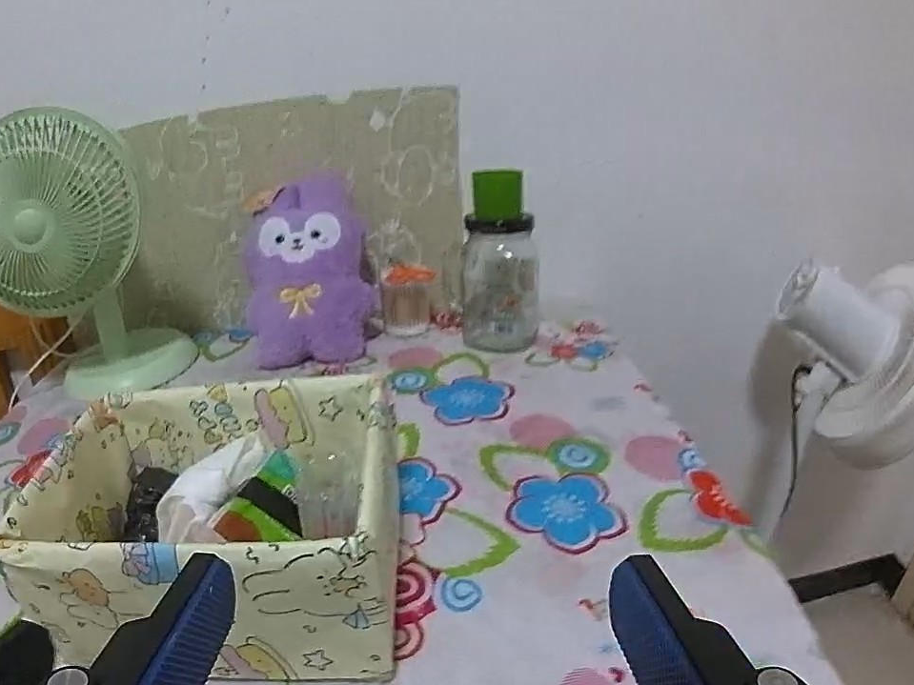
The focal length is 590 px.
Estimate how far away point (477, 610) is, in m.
0.311
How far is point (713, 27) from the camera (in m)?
0.558
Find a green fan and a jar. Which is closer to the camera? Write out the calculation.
Green fan: at (50, 232), depth: about 44.9 cm
Jar: at (502, 285), depth: about 57.9 cm
Depths: 44.9 < 57.9
Answer: green fan
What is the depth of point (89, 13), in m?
0.524
